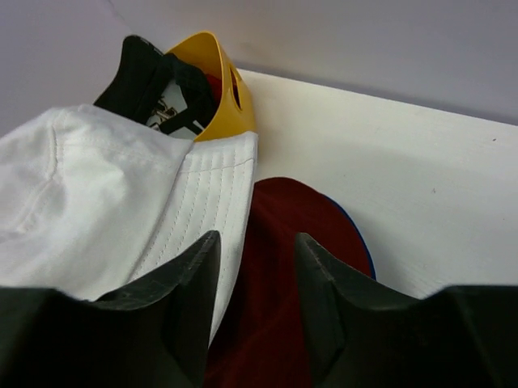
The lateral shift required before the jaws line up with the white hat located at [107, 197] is 9 cm to the left.
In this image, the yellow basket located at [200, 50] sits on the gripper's left.
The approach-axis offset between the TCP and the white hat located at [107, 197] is 4 cm.
